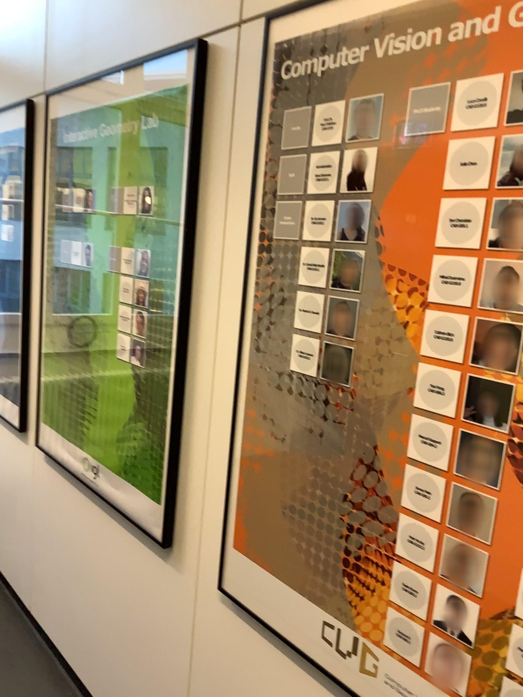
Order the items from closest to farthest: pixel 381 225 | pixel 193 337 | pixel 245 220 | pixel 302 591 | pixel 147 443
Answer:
pixel 381 225 < pixel 302 591 < pixel 245 220 < pixel 193 337 < pixel 147 443

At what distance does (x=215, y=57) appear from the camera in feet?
4.58

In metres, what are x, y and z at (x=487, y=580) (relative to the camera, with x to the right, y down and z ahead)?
(0.34, 0.36, 0.88)

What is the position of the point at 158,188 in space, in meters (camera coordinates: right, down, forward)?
(-0.28, -0.42, 1.58)

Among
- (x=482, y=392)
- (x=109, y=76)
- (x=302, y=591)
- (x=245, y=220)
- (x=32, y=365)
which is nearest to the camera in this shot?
(x=482, y=392)

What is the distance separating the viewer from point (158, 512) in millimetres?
1632

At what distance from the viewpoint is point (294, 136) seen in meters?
1.16

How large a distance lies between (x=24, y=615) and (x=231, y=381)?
1.86 metres

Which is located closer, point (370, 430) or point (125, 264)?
point (370, 430)

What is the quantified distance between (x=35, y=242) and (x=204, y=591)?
141cm

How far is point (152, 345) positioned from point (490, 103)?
1074 millimetres

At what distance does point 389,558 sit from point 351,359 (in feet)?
1.17

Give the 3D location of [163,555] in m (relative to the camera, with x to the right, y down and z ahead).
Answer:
(-0.28, 0.61, 1.65)

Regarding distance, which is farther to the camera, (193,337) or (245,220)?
(193,337)

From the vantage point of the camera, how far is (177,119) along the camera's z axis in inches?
58.3

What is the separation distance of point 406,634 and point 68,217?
1.67m

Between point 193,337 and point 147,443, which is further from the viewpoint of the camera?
point 147,443

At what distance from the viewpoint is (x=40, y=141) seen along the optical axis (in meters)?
2.19

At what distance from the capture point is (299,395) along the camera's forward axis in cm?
117

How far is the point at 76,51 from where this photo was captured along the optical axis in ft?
6.44

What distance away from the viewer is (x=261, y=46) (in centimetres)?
126

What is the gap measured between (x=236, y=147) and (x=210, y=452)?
741mm

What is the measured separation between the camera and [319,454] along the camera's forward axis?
3.75 ft
